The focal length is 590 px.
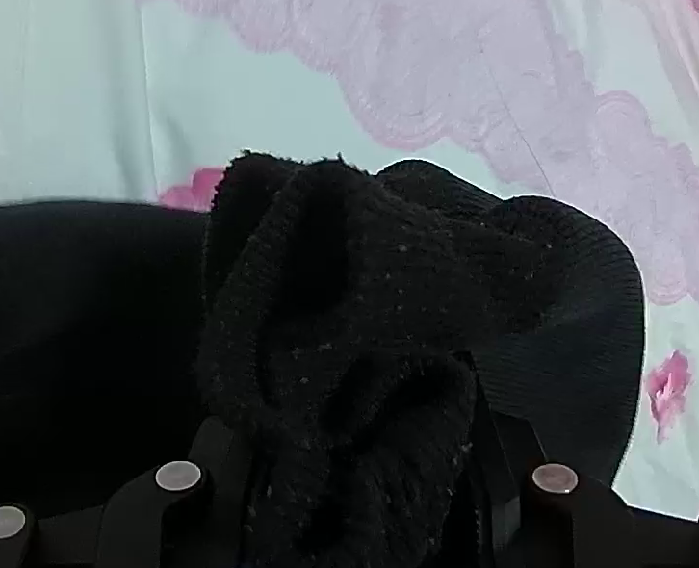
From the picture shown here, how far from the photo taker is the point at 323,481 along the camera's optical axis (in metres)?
0.083

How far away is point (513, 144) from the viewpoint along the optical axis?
30.9 cm

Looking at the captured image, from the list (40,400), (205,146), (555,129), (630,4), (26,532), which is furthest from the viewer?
(630,4)

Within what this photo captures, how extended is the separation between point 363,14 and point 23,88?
0.153 m

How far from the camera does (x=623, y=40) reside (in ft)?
1.291

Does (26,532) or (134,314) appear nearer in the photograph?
(26,532)

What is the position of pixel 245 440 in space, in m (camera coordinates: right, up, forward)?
(-0.016, -0.024, 0.088)

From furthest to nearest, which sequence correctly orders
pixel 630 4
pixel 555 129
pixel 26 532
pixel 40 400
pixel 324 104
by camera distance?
pixel 630 4
pixel 555 129
pixel 324 104
pixel 40 400
pixel 26 532

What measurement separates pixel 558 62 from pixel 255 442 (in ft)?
1.080

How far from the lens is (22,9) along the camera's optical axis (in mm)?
166

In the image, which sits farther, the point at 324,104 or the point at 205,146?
the point at 324,104

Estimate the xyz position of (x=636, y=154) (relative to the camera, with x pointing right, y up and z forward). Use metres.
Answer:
(0.214, 0.093, 0.398)

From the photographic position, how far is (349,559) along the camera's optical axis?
3.10 inches

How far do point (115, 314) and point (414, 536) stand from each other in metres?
0.098

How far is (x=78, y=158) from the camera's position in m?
0.181

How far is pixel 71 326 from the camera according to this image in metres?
0.138

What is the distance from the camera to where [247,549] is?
74mm

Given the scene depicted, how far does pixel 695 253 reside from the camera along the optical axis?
449 millimetres

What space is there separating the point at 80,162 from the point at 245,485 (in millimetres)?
143

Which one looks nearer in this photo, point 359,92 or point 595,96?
point 359,92

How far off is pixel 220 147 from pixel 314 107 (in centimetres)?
4.7

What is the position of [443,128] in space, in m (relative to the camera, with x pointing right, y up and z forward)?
(0.046, 0.075, 0.278)

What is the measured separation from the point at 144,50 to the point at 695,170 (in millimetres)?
451
